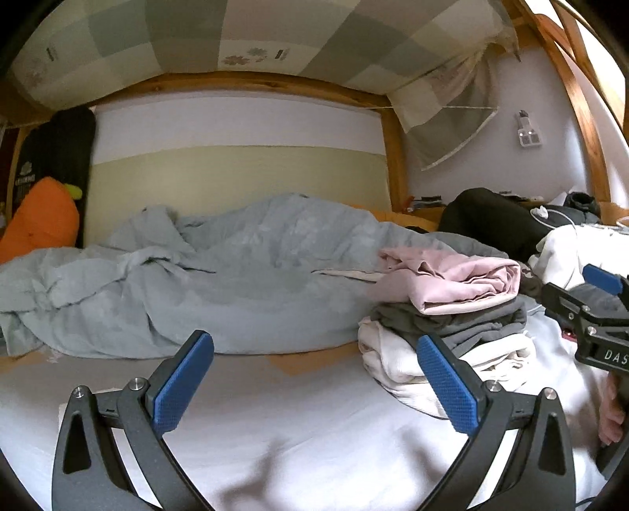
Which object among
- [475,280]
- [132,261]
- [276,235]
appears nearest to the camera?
[475,280]

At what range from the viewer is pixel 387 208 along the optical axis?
1.19m

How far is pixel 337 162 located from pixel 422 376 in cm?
102.7

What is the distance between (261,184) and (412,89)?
854mm

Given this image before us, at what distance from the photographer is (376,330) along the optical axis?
284 millimetres

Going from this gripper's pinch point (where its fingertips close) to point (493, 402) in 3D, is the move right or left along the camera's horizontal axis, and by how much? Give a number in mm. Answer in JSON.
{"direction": "right", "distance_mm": 57}

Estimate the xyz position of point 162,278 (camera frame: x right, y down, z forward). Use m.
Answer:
(-0.283, 0.029, 0.390)

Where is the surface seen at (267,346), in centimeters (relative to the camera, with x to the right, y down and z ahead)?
(-6.8, 12.3, 33.6)

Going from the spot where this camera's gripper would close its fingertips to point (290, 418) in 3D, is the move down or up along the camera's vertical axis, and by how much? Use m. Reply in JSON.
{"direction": "down", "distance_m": 0.120}

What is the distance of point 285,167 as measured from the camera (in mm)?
957

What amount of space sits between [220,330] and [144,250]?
0.939 feet

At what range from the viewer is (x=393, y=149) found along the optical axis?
112.7 centimetres

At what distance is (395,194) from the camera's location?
116.3 centimetres

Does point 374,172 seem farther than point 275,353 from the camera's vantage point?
Yes

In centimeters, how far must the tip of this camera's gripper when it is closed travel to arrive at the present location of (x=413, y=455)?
14.4

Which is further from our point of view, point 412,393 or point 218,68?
point 218,68

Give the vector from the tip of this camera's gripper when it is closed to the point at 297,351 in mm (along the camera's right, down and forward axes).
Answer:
(-24, 96, 208)

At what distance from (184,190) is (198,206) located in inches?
3.42

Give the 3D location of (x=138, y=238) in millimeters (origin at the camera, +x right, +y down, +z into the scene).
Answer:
(-541, -73, 604)

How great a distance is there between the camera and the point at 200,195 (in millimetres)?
823

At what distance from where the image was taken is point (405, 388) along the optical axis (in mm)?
212

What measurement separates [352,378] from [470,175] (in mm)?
925

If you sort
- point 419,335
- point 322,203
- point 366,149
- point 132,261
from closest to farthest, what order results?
point 419,335 → point 132,261 → point 322,203 → point 366,149

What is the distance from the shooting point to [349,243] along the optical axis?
56.9 cm

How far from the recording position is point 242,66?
0.69 meters

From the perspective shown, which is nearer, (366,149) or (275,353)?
(275,353)

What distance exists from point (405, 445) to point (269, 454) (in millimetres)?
115
